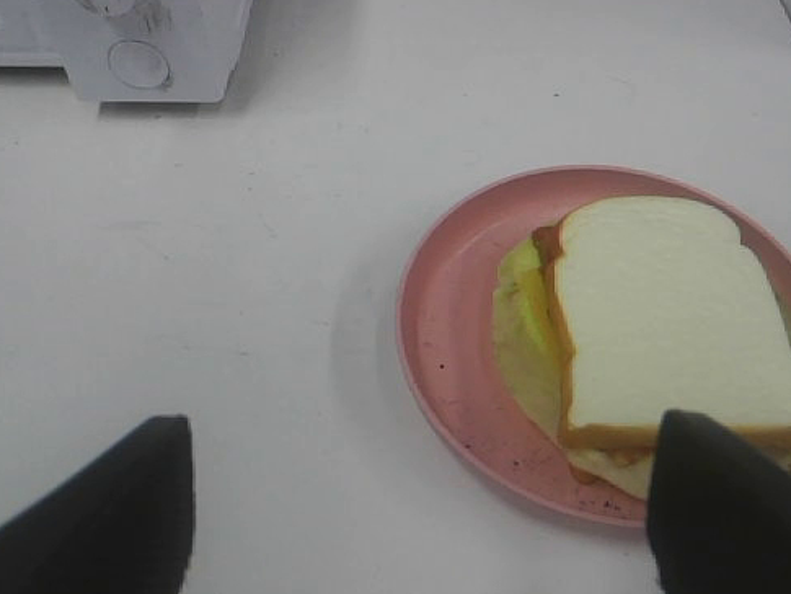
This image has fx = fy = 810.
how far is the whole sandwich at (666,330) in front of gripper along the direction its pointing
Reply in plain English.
The gripper's remaining advance to be level with the whole sandwich at (666,330) is 217 mm.
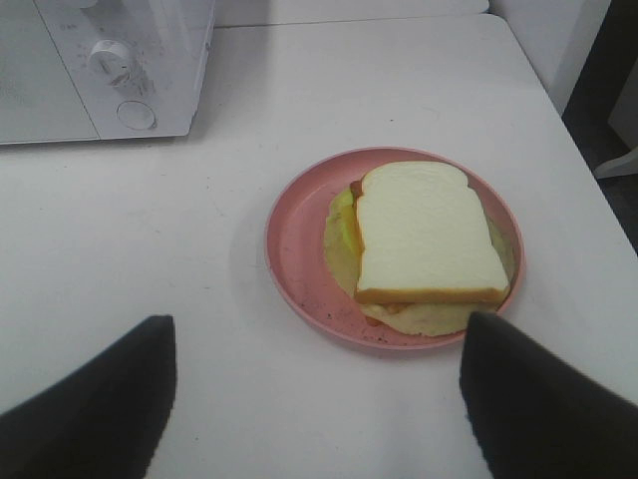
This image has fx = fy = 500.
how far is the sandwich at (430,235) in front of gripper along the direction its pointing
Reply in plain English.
The gripper's remaining advance to be level with the sandwich at (430,235) is 254 mm.
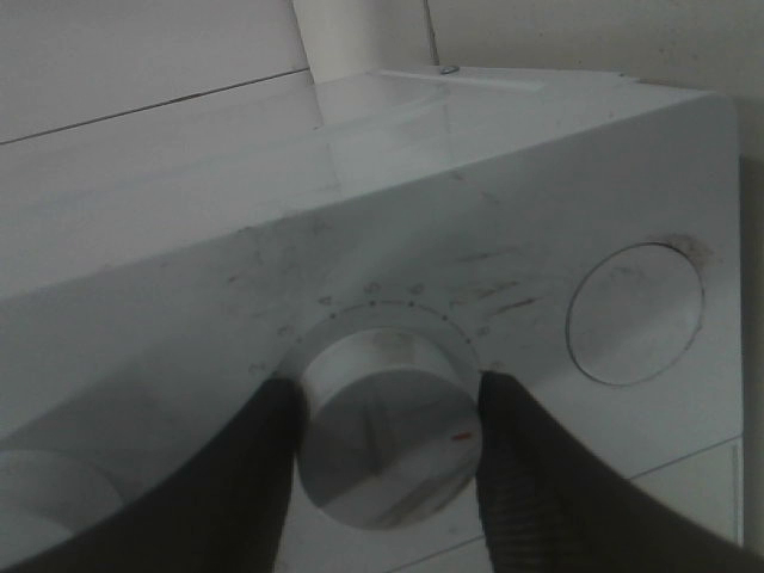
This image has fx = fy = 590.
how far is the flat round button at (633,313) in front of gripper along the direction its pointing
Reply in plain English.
The gripper's remaining advance to be level with the flat round button at (633,313) is 26 mm.
